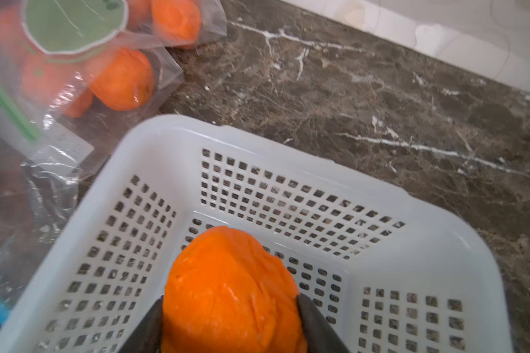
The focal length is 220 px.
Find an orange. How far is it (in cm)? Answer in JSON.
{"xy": [233, 333], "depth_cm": 6.8}
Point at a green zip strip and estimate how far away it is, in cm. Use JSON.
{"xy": [31, 131], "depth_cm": 20.6}
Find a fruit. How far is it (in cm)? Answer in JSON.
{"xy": [177, 20], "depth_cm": 27.3}
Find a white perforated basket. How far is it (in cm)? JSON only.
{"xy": [394, 268], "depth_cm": 18.8}
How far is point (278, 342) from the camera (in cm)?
7.2
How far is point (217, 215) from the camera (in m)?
0.24
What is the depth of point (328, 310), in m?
0.21
